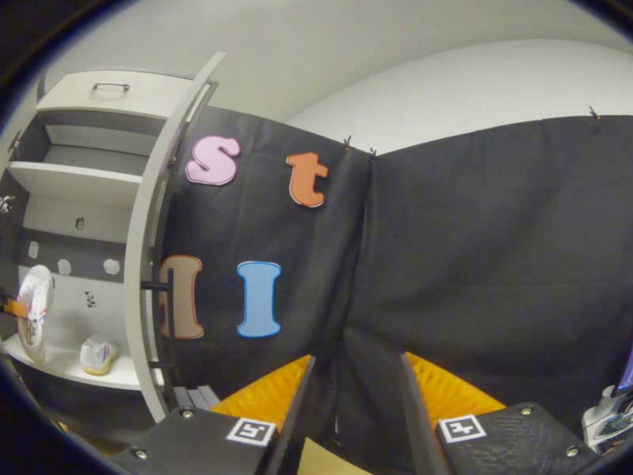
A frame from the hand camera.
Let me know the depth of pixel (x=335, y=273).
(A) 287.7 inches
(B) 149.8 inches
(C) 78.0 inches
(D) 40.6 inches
D
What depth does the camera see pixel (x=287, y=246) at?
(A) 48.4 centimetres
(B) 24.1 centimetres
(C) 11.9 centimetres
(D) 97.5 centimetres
D
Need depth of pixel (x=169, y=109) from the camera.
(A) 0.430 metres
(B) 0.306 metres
A
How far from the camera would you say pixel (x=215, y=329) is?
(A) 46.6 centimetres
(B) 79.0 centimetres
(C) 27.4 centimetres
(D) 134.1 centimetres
B
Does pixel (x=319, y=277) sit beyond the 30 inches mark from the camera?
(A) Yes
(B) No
A
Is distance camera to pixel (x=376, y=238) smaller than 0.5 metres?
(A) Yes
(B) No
B
